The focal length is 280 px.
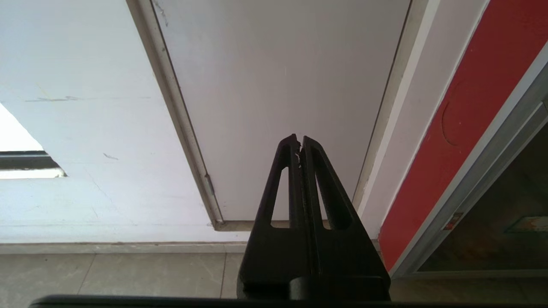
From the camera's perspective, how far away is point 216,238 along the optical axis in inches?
45.90

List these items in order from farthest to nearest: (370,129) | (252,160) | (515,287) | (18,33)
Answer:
(515,287)
(252,160)
(370,129)
(18,33)

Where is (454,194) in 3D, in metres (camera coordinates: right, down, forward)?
(0.401, 0.081, 0.618)

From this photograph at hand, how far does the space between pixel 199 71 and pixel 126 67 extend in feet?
0.509

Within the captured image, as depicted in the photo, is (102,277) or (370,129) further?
(102,277)

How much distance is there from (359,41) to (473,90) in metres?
0.241

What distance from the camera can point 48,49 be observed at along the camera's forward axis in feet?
1.923

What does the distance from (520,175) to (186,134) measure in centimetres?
78.4

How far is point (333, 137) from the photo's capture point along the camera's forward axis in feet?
2.593

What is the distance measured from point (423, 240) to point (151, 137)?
0.796 metres

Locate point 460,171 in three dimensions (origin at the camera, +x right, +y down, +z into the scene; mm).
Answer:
(391, 28, 586)

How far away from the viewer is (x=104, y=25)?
0.550m

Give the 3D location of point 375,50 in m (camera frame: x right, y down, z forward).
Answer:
(0.222, -0.233, 0.607)

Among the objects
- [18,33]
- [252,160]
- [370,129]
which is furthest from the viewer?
[252,160]

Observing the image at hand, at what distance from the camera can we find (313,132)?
77.1cm

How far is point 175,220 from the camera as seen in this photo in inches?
42.02

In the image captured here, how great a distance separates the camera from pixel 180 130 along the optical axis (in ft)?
2.496

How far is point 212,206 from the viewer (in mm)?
1045

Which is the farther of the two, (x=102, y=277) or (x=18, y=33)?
(x=102, y=277)

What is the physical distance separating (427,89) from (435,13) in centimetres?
16.8

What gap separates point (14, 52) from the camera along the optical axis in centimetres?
59.4

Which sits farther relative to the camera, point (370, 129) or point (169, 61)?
point (370, 129)

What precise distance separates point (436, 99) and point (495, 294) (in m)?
0.905
